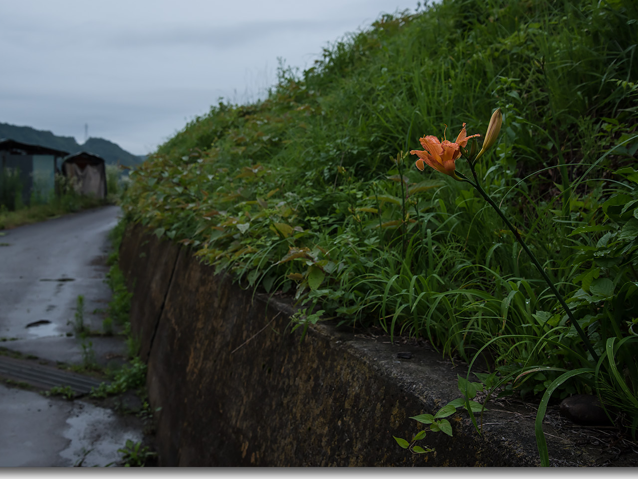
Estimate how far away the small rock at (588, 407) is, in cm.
103.5
